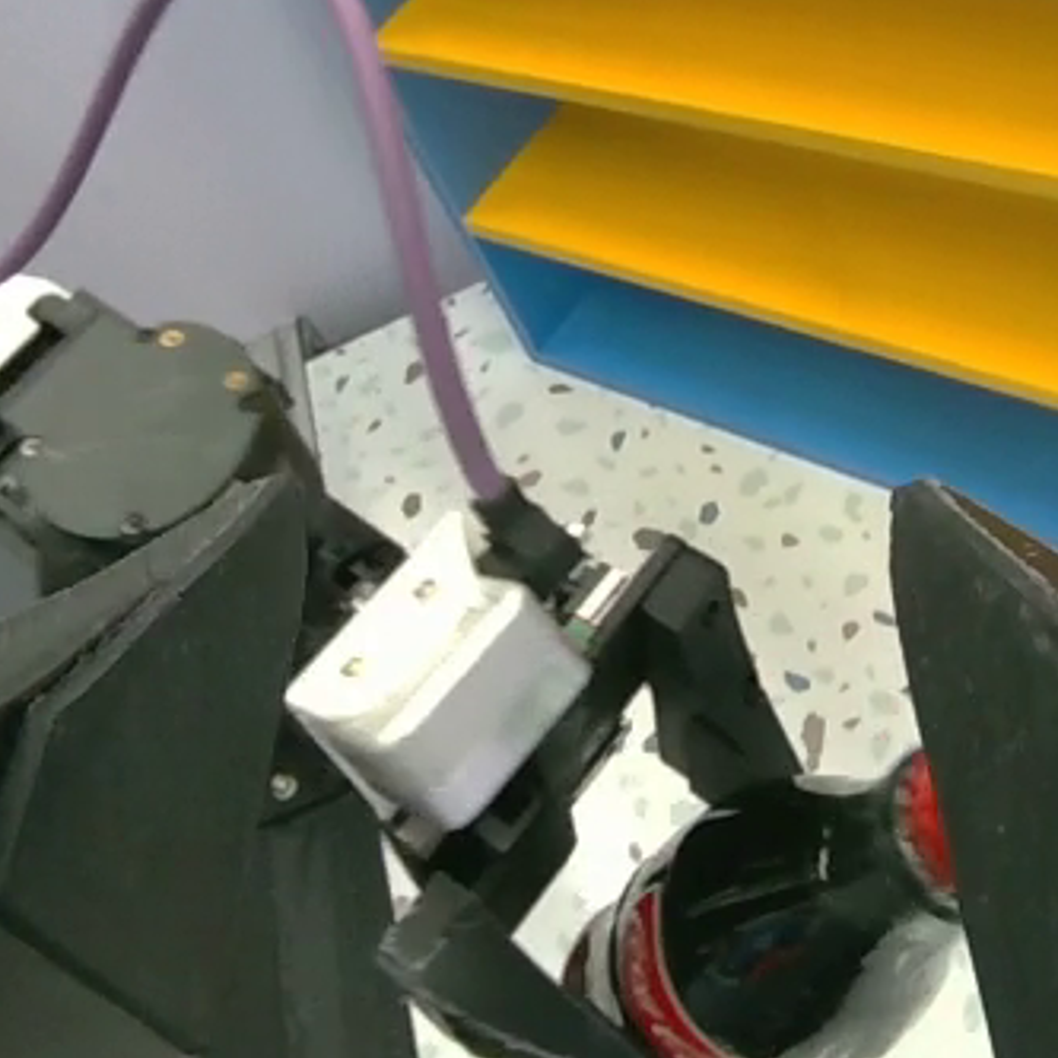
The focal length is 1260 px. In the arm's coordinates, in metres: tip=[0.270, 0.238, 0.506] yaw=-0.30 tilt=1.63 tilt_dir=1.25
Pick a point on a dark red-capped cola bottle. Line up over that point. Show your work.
Dark red-capped cola bottle: pixel (767, 954)
Going straight down, the gripper lands at: (802, 880)
Error right in the image ≈ -0.010 m
Error up in the image ≈ -0.009 m
Image right, in the arm's axes = (cos(yaw), sin(yaw)) = (cos(-0.30), sin(-0.30)) = (0.955, -0.296)
Image up, in the arm's axes = (-sin(yaw), cos(yaw)) = (0.296, 0.955)
Move = error right × image right + error up × image up = -0.010 × (0.955, -0.296) + (-0.009) × (0.296, 0.955) = (-0.012, -0.006) m
Goal = tip + move = (0.270, 0.238) + (-0.012, -0.006) = (0.258, 0.232) m
Distance to move = √((-0.012)² + (-0.006)²) = 0.013 m
Lined up before moving (within 0.02 m)? 0.013 < 0.02, so yes
